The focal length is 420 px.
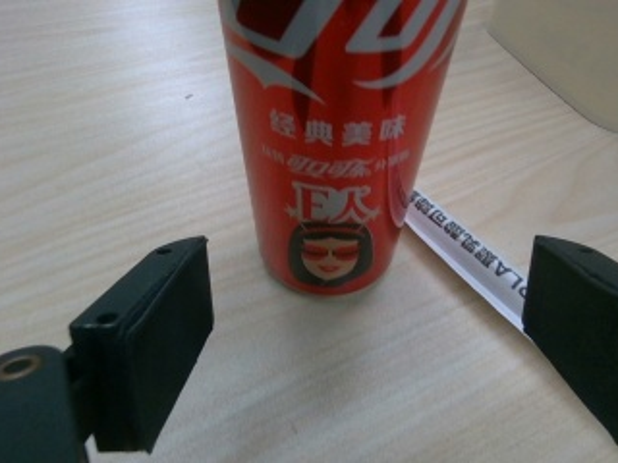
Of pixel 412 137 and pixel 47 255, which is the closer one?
pixel 412 137

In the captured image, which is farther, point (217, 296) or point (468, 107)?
point (468, 107)

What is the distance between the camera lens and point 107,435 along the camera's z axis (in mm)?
69

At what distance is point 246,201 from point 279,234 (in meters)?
0.062

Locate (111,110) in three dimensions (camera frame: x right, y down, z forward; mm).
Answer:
(-105, -64, 231)

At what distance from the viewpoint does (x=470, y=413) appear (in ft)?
0.449

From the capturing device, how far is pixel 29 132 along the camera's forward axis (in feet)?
0.723

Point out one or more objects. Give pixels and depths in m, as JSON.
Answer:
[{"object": "can", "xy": [338, 136], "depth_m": 0.096}]

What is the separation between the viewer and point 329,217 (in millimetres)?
120

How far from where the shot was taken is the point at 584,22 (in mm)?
213

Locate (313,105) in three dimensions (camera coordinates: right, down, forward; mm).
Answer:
(1, -27, 90)

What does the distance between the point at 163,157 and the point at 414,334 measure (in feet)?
0.475

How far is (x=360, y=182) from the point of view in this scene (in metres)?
0.109

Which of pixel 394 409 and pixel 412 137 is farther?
pixel 394 409

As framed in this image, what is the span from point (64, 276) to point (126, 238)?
2.7 cm

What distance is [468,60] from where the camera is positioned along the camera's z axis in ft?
0.866

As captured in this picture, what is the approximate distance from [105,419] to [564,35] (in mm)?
276

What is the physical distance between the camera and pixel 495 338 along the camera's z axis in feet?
0.500
